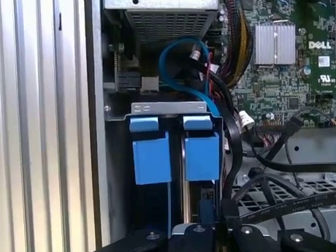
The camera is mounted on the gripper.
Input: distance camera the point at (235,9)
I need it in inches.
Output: 8.7 inches
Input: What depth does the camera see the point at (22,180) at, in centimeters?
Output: 32.8 centimeters
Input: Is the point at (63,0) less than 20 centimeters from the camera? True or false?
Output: False
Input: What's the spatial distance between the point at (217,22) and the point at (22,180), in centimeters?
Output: 26.9 centimeters
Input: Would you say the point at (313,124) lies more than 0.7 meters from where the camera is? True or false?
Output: False
